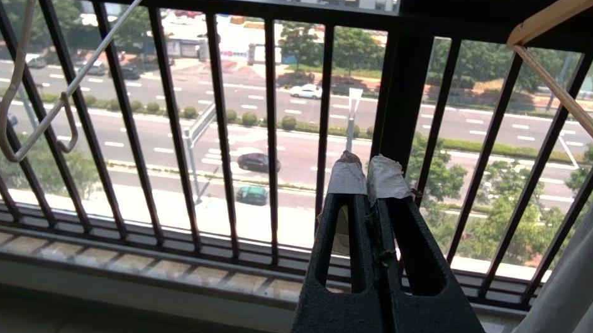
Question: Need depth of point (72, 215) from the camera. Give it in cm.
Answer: 142.7 centimetres, roughly.

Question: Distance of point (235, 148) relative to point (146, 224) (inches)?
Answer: ~19.6 inches

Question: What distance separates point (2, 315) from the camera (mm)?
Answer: I'd estimate 1501 millimetres.

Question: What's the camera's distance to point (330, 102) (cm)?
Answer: Maybe 94.5 centimetres.

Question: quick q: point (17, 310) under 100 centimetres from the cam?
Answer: no

